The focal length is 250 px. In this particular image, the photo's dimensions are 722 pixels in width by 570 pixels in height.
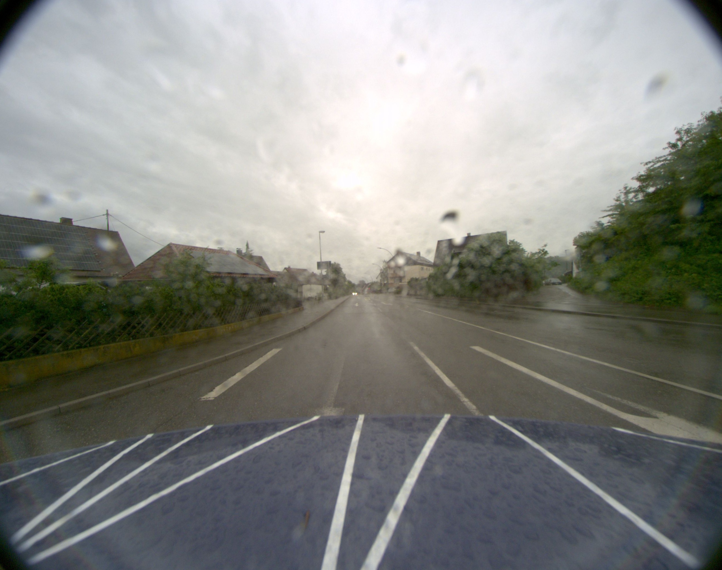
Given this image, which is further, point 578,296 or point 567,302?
point 578,296

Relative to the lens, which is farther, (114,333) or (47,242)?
(47,242)

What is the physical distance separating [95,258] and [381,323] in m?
26.9

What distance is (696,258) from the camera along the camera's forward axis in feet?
37.4

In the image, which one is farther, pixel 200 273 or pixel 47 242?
pixel 47 242

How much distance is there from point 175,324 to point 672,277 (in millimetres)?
19687

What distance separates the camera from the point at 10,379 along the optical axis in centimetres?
438

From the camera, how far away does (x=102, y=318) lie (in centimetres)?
610

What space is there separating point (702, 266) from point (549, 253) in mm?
32463

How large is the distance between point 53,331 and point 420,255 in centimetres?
7564

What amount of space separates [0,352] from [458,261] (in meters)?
23.9

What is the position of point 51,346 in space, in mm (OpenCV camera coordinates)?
(-5980, 1119, 4876)

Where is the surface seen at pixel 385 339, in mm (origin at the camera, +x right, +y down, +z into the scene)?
(726, 1604, 7906)

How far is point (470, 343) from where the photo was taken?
23.3ft

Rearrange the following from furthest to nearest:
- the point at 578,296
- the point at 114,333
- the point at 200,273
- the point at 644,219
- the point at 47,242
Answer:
the point at 47,242 > the point at 578,296 > the point at 644,219 > the point at 200,273 > the point at 114,333

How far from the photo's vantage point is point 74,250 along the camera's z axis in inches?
847

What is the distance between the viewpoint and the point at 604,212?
59.6ft

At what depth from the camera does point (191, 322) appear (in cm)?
733

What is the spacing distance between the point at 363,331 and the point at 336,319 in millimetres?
4392

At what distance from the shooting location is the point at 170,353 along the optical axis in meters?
6.70

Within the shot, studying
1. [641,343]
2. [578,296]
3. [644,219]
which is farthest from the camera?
[578,296]

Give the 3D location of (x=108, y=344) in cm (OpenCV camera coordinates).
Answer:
(-562, 124, 561)

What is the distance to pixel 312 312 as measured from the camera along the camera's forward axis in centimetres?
1593
